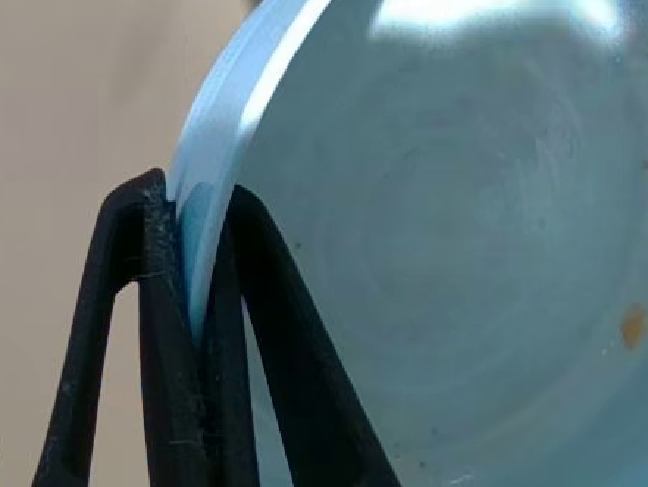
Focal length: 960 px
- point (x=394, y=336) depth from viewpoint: 7.4 in.
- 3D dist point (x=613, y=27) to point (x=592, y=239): 1.6 in.
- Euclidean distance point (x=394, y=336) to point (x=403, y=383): 0.4 in.
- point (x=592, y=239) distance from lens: 7.8 in.
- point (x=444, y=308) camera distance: 7.6 in.
